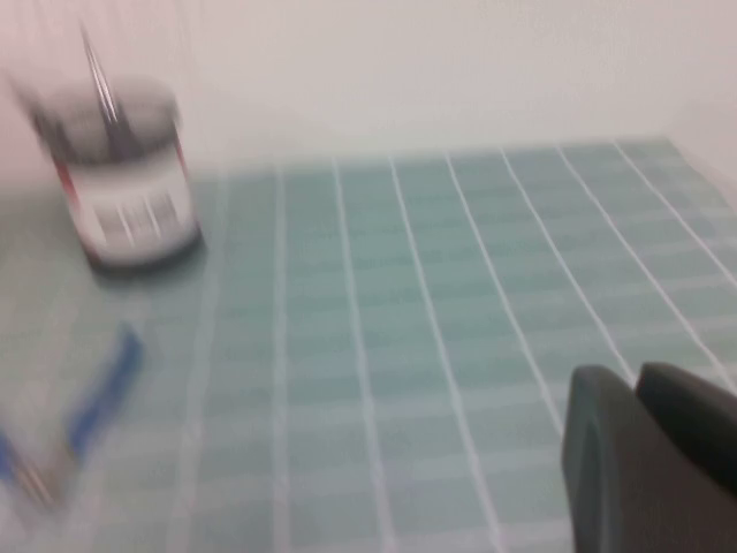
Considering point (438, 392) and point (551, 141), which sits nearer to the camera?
point (438, 392)

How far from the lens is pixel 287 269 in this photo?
0.53 meters

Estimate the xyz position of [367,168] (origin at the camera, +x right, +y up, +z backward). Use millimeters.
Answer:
(9, 109, -650)

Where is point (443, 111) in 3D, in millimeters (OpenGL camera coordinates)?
(76, 155, -621)

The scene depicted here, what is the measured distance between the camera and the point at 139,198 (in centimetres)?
48.2

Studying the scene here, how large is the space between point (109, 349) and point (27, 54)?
0.27 meters

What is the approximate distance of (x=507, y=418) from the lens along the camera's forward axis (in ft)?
1.34

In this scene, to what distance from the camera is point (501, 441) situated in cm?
39.5

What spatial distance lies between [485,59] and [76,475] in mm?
450

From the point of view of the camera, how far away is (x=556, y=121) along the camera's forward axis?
634 millimetres

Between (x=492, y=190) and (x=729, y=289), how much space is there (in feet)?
0.67

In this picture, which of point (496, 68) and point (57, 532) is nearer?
point (57, 532)

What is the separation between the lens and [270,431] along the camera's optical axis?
409mm

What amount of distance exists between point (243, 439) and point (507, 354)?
177mm

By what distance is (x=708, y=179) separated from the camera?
0.60m

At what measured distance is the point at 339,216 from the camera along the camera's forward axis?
58.9cm

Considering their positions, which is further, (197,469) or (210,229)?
(210,229)

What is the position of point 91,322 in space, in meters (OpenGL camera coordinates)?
(-0.189, -0.027, -0.493)

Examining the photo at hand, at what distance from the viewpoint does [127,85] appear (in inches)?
23.23

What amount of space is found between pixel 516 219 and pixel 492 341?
0.15 m

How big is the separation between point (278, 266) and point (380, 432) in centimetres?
17.9
